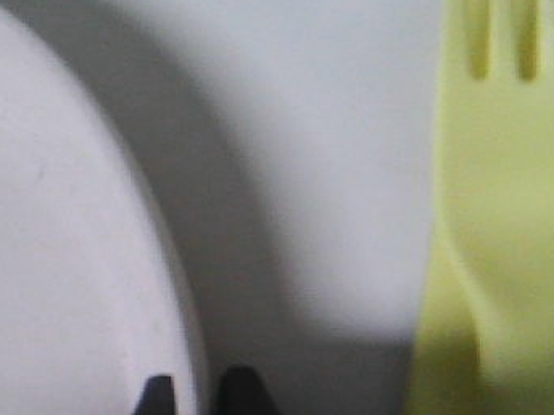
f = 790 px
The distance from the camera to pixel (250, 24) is 13.6cm.
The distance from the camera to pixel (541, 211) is 10.3cm.
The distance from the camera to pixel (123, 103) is 14.6cm.
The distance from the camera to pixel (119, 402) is 13.1cm.
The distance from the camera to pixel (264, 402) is 10.2cm.
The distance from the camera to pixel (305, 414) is 12.1cm.
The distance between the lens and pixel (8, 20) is 14.3cm.
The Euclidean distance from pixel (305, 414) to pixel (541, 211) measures 4.5cm.
